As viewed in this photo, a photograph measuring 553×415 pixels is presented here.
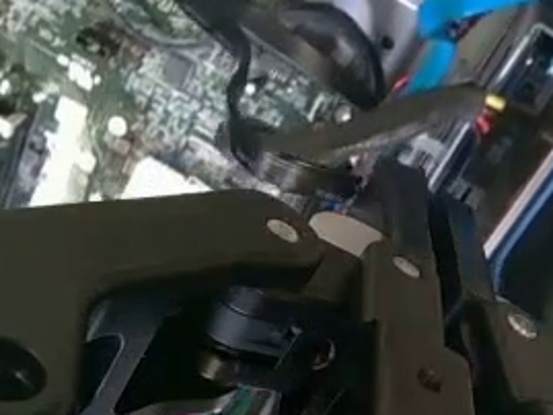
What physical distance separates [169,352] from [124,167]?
286mm

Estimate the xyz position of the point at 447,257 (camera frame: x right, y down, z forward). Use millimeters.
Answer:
(30, 9, 141)

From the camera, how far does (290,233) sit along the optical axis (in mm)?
113

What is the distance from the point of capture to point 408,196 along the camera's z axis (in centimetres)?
14.5

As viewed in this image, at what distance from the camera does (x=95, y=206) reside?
9.8 centimetres

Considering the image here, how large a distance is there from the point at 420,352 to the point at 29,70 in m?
0.322

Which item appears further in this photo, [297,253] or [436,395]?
[297,253]

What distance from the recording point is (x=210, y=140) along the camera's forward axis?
0.367 meters

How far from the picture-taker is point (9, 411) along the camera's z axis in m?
0.070

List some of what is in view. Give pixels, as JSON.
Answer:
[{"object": "flat black disk wire", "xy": [323, 136]}]

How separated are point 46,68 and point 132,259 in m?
0.305

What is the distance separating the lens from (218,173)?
1.222 feet

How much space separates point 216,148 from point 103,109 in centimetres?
5.4

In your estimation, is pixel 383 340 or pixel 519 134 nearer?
pixel 383 340

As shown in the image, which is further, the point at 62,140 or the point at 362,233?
the point at 62,140

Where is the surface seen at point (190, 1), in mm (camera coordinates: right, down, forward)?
(-34, -83, 340)

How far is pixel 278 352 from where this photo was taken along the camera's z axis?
0.111 m

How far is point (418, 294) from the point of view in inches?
4.44
